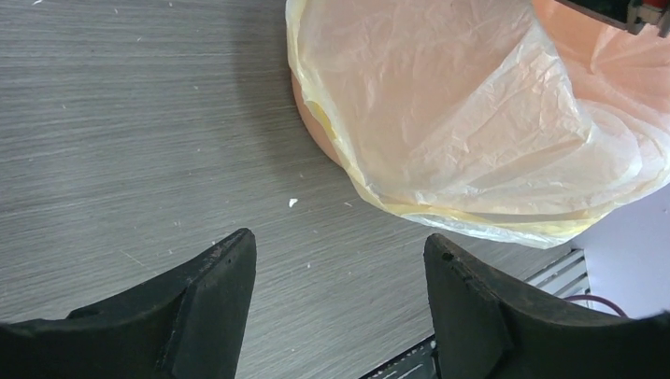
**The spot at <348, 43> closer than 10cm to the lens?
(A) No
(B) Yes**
A

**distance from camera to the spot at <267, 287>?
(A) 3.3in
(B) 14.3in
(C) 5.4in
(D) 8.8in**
B

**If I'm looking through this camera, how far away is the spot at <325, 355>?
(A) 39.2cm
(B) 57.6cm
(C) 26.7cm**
A

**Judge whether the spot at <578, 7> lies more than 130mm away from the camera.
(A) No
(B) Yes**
B

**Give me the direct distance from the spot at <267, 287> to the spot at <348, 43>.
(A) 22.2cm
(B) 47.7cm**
A

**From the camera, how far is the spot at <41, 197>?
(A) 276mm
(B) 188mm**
A

